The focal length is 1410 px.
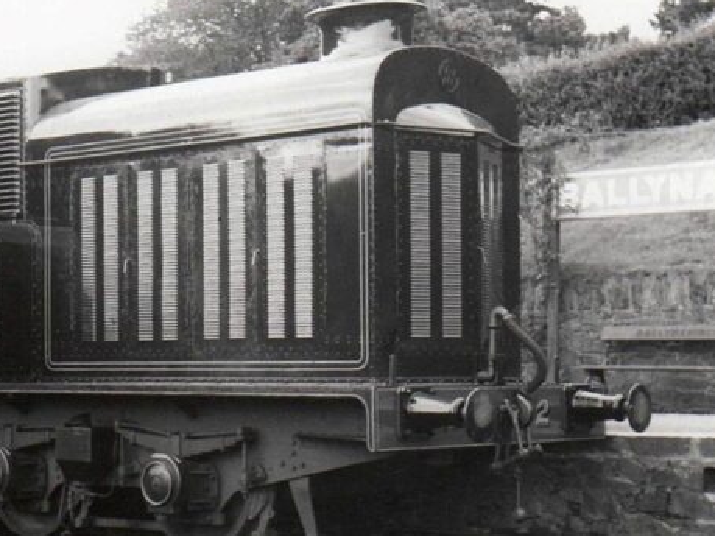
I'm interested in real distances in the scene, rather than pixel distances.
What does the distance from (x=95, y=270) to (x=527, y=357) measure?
577 cm

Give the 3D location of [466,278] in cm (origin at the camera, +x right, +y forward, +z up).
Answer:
(68, 894, -6)

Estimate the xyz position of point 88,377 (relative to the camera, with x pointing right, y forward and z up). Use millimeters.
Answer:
(-1816, 9468, -742)

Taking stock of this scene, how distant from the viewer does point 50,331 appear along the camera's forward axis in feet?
31.9

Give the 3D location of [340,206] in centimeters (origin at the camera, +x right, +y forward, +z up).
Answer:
(-10, 843, 37)

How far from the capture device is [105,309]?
9.52m

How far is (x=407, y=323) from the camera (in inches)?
336

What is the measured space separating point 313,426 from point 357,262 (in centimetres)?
100

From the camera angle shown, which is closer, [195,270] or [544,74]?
[195,270]

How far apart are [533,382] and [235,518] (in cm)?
205

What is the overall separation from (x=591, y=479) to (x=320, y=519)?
2.13m

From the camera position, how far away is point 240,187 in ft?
29.2

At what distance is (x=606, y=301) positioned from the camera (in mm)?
15355

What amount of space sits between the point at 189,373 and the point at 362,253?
4.99ft

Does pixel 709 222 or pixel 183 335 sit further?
pixel 709 222

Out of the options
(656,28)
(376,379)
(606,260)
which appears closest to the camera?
(376,379)

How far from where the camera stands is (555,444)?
32.4 ft

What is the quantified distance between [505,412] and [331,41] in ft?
8.84

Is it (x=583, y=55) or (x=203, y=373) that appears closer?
(x=203, y=373)

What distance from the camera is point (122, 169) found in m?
9.48

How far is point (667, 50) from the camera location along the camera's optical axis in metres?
21.0

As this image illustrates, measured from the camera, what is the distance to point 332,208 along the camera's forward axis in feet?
27.8

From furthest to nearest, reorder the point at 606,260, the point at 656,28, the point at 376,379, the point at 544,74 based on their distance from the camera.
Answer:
the point at 656,28 > the point at 544,74 > the point at 606,260 > the point at 376,379
